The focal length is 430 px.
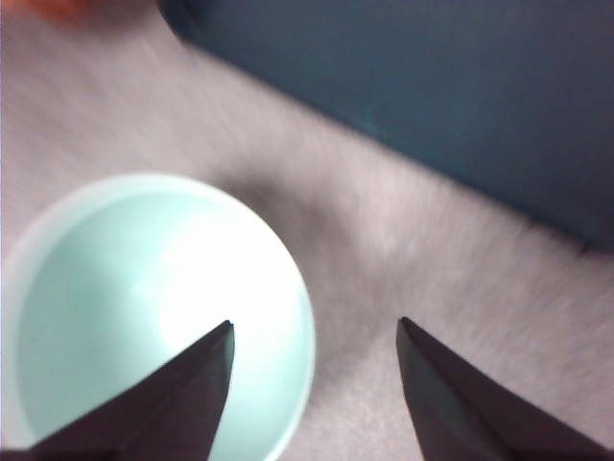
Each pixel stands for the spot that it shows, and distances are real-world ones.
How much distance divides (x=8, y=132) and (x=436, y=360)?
257 mm

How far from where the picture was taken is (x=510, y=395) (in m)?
0.081

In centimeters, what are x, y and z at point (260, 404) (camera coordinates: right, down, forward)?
(-2.3, 7.4, 18.3)

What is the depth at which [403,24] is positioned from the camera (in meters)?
0.214

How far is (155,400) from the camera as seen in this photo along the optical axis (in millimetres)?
80

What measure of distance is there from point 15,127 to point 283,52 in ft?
0.503

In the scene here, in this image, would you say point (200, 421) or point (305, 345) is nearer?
point (200, 421)

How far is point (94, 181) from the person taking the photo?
0.751 ft

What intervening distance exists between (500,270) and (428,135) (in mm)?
70

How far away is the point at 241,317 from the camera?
0.209 m

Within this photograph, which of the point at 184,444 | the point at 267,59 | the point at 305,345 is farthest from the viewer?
the point at 267,59

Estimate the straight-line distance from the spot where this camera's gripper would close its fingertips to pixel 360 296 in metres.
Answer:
0.083

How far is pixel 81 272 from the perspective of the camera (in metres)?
0.189

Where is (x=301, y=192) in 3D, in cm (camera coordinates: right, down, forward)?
(-0.6, -1.8, 21.4)

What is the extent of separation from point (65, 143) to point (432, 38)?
198 millimetres

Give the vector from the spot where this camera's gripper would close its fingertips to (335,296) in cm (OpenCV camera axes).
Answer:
(0.9, 0.2, 8.2)

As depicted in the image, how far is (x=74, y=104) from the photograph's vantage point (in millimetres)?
236

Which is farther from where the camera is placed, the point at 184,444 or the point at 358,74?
the point at 358,74

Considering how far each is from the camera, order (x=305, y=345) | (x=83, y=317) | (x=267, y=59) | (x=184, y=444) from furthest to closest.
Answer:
(x=267, y=59) → (x=83, y=317) → (x=305, y=345) → (x=184, y=444)

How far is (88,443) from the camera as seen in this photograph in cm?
6.8

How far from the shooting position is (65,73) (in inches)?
9.38

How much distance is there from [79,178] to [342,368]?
0.550ft

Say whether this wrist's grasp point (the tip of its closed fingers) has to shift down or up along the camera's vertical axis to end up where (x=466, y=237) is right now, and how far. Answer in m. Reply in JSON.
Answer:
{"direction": "up", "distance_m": 0.026}

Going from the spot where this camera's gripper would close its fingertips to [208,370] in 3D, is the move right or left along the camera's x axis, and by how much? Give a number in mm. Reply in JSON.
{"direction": "left", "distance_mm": 25}

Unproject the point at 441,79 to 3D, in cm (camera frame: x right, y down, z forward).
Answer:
(6.1, -7.2, 20.8)

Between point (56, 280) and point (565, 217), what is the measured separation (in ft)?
0.725

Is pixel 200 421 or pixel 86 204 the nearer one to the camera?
pixel 200 421
